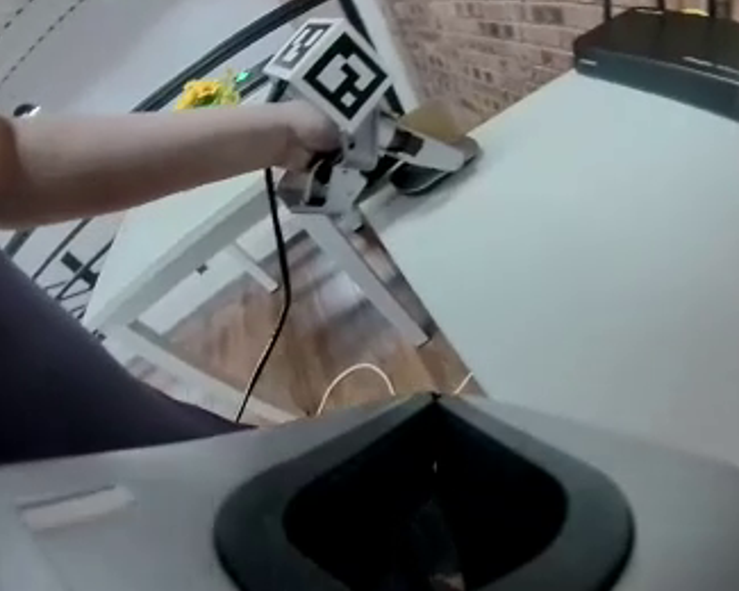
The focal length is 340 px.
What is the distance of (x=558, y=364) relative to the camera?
200 millimetres

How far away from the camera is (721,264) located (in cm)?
15.9

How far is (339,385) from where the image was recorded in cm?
121.7

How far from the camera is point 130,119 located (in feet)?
0.750

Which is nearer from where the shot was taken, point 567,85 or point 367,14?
point 567,85

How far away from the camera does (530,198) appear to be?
0.907 feet

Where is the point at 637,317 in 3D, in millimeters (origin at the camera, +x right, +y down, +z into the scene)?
(170, 21, 183)

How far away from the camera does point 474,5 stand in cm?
75.0

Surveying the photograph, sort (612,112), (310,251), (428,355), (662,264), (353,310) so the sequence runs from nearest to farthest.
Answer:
(662,264), (612,112), (428,355), (353,310), (310,251)

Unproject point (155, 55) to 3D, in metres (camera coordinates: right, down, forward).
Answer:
(-2.930, -2.884, 3.552)

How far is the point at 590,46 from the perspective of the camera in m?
0.287

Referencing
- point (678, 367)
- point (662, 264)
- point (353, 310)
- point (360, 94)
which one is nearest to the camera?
point (678, 367)

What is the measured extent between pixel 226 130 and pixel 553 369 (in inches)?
11.57

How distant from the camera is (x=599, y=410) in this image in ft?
0.568

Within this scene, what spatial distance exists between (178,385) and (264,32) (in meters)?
1.713

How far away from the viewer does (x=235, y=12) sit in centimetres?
346.5

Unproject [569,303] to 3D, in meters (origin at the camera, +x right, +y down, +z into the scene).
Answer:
(0.137, 0.010, 0.214)

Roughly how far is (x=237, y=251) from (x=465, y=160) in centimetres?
133.9

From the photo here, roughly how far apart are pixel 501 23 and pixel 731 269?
36.45 inches

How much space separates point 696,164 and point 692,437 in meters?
0.228

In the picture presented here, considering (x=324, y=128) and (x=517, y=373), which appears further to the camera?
(x=324, y=128)

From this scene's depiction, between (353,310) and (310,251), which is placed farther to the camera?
(310,251)

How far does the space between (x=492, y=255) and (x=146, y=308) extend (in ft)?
2.333
